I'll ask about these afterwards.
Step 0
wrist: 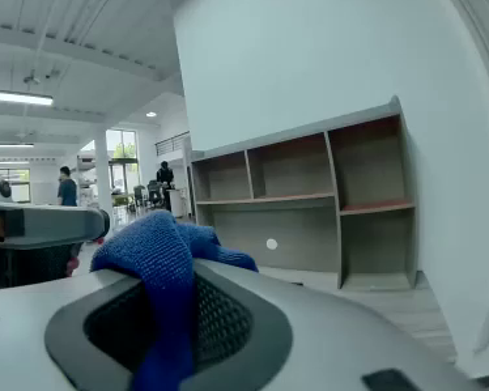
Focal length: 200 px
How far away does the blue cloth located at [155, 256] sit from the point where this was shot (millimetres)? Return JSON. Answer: {"answer_mm": 89}
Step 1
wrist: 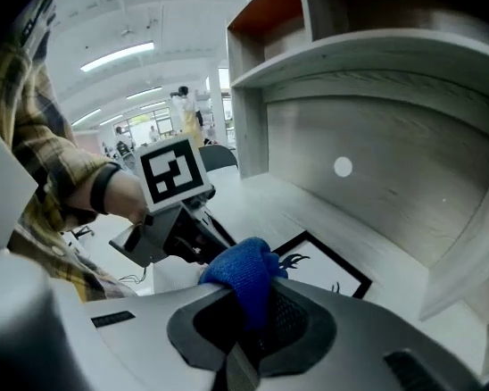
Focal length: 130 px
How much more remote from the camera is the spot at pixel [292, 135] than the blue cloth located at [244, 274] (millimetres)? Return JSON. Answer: {"answer_mm": 326}
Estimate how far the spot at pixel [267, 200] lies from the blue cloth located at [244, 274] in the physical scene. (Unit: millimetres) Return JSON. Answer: {"answer_mm": 322}
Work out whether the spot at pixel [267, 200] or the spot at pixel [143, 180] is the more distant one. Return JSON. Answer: {"answer": "spot at pixel [267, 200]"}
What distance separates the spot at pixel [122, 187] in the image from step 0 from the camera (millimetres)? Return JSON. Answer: {"answer_mm": 3760}
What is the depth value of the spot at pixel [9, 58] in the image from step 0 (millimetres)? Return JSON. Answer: {"answer_mm": 797}
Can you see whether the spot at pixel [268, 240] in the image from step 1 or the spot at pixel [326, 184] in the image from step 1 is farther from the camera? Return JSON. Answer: {"answer": "spot at pixel [326, 184] in the image from step 1"}
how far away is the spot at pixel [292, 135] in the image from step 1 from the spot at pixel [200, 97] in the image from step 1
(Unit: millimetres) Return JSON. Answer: {"answer_mm": 4219}
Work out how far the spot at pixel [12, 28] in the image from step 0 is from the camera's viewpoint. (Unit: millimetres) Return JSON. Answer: {"answer_mm": 545}
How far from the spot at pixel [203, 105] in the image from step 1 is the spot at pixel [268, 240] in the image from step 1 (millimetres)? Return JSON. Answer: {"answer_mm": 4424}
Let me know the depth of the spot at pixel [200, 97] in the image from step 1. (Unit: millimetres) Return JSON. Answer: {"answer_mm": 3378}
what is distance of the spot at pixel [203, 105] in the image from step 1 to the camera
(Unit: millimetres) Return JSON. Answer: {"answer_mm": 3522}
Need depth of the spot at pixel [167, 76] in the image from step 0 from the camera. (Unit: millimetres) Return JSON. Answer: {"answer_mm": 2381}
